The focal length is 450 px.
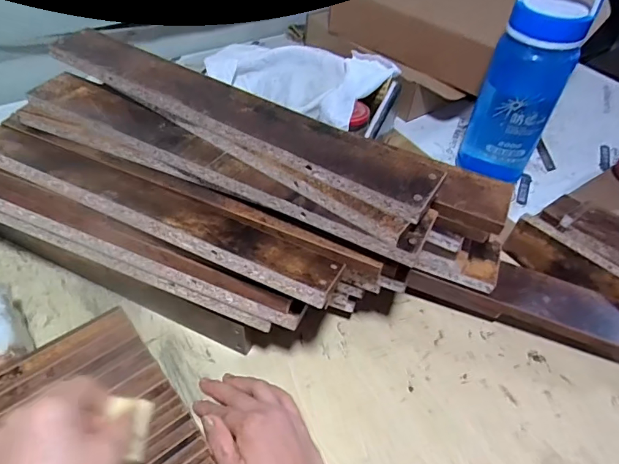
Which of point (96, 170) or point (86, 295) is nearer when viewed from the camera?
point (96, 170)

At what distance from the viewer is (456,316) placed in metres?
0.543

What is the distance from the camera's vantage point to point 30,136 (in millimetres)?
502

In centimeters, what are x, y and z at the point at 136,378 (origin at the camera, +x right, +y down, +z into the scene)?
(-15.7, 13.3, 40.2)

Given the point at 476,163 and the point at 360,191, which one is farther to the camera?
the point at 476,163

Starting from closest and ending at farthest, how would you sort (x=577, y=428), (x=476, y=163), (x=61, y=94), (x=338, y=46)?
(x=577, y=428) → (x=61, y=94) → (x=476, y=163) → (x=338, y=46)

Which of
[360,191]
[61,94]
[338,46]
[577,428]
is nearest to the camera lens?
[360,191]

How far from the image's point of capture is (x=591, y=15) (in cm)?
57.9

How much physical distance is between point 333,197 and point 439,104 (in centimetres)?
58.8

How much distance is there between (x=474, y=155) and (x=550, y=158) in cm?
18.6

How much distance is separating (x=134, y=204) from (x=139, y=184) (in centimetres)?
4.0

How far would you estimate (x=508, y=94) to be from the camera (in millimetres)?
653

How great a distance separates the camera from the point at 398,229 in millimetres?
377

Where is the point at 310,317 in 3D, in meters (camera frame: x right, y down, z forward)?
(0.000, 0.099, 0.529)

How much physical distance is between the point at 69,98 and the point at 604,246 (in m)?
0.637

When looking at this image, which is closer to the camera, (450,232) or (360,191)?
(360,191)

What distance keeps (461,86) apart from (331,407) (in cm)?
59.9

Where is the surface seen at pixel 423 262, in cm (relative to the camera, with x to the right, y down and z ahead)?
(12.4, 3.3, 50.5)

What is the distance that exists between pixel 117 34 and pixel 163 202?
650 mm

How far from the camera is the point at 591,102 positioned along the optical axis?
3.268 ft

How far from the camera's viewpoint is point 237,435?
15.00 inches

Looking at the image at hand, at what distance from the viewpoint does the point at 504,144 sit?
0.695 meters

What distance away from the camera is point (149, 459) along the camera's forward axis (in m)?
0.355
